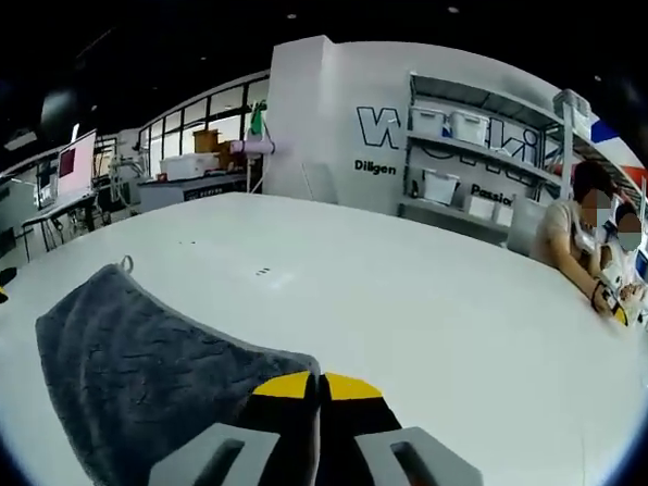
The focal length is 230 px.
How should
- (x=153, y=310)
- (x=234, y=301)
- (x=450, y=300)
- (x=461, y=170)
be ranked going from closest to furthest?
(x=153, y=310)
(x=234, y=301)
(x=450, y=300)
(x=461, y=170)

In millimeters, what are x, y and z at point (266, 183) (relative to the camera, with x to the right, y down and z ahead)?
(-698, -748, 2722)

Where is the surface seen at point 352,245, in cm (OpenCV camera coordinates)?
(6.2, 0.5, 49.3)

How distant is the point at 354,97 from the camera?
7.272 feet

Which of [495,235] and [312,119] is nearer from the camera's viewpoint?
[495,235]

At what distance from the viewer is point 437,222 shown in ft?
7.16

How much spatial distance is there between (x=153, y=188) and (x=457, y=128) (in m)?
3.04

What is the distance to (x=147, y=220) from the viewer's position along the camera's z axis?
0.60 m

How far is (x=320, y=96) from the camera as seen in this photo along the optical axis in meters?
2.21

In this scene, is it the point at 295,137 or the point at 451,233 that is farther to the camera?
the point at 295,137

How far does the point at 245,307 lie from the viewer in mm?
257

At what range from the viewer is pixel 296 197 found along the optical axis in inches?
105.48

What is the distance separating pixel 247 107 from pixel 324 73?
178.6 centimetres

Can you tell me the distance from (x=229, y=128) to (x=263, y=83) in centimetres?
104.5

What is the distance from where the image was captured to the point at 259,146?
2.15 metres

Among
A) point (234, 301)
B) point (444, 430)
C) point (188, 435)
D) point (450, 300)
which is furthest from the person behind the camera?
point (450, 300)

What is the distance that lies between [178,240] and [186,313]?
0.28 meters

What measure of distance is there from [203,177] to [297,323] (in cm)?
232.3

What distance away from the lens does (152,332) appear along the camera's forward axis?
0.15 m

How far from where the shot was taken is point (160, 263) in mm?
336

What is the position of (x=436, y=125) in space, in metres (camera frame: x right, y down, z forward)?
(0.929, -0.991, 1.566)

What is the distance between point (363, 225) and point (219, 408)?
0.60 meters
